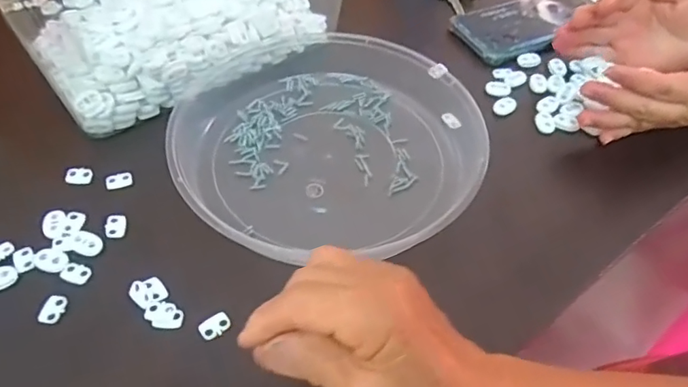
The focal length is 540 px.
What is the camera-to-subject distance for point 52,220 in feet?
1.25

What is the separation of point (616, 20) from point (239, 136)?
360 mm

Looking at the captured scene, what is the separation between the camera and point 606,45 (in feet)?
1.70

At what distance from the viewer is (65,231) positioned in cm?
37.6

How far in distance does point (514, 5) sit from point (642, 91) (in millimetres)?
211

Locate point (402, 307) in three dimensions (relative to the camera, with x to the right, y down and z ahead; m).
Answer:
(0.024, 0.047, 0.219)

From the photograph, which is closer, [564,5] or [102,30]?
[102,30]

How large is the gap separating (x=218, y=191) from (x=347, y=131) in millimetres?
119

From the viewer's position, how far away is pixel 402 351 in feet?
0.69

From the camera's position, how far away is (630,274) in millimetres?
1218

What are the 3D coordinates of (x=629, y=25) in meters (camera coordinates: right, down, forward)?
(0.262, -0.154, 0.490)

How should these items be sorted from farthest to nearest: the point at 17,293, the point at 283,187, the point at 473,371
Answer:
1. the point at 283,187
2. the point at 17,293
3. the point at 473,371

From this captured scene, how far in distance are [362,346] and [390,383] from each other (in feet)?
0.06

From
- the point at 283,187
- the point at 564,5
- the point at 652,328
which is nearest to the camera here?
the point at 283,187

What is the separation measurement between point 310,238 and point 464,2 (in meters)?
0.36

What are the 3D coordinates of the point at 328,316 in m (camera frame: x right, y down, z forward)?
(-0.006, 0.051, 0.221)

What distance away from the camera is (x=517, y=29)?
0.54m

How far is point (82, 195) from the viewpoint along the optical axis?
0.40m

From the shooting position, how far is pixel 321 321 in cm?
22.2

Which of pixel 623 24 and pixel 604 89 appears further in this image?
pixel 623 24

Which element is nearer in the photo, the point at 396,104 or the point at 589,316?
the point at 396,104

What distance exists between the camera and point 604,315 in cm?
123.6

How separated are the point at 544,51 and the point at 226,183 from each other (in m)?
0.34
